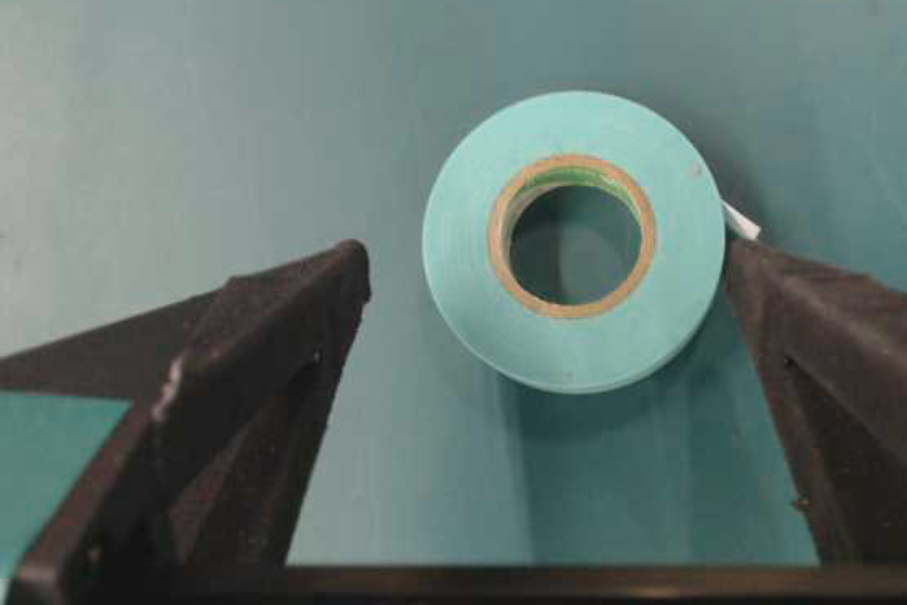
How wide is the tape at (558, 139) where the fingers would close on it? In centimeters, please. Number only. 5.3
What's the camera depth reading for the tape at (558, 139)? In centimeters, please. Number only. 19.0
